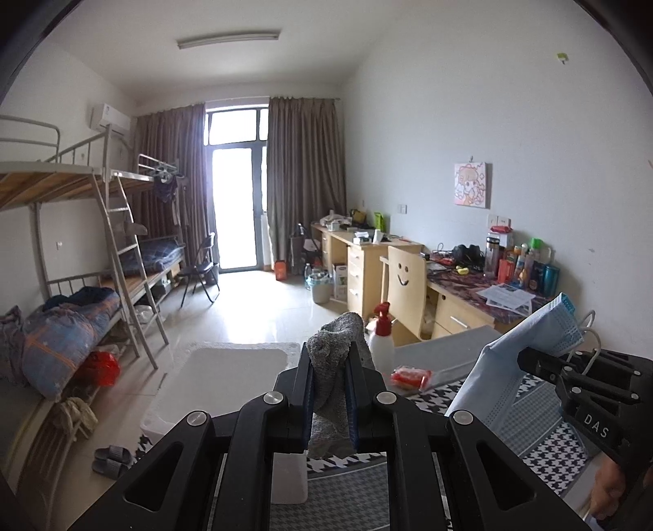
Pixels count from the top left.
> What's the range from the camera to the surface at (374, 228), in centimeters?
Around 286.2 centimeters.
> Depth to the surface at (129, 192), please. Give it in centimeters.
Around 232.6 centimeters.
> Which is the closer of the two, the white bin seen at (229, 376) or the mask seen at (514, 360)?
The mask.
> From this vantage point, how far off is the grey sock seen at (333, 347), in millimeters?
Around 107 millimeters.
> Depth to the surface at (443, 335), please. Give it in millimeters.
Around 1049 millimeters.
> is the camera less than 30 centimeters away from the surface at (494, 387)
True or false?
True.
